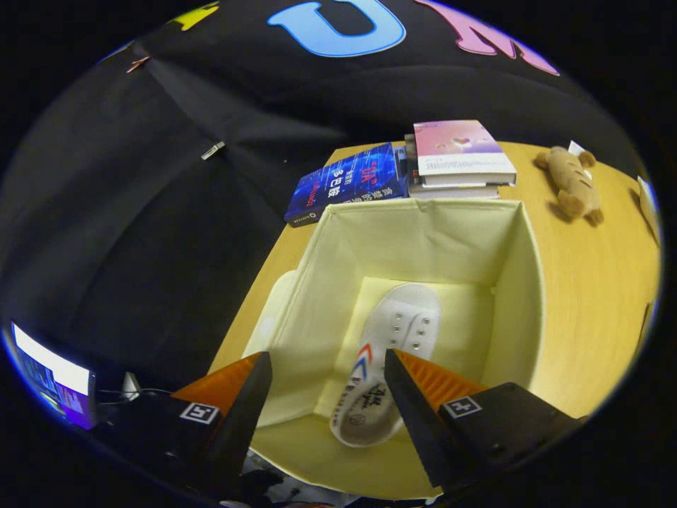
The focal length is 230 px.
Of the open cream storage box at 323,282 and the small clip at 212,149, which is a longer way from the camera?
The small clip is the farther one.
Please identify which of the spot at 285,375 and the spot at 349,315 is nearest the camera.
The nearer one is the spot at 285,375.
How far does the camera sit from the white sneaker at 386,326? Use centimeters.
Depth: 24.4 centimeters.
Check the photo: how much farther is the spot at 235,217 than the spot at 152,175? Use centimeters.
29.1 centimeters behind.
Along the viewing direction, how far away is the spot at 238,404? Use centimeters.
It's roughly 7.4 centimeters from the lens.
depth of the spot at 315,263
Use centimeters.
Maybe 21.4 centimeters.
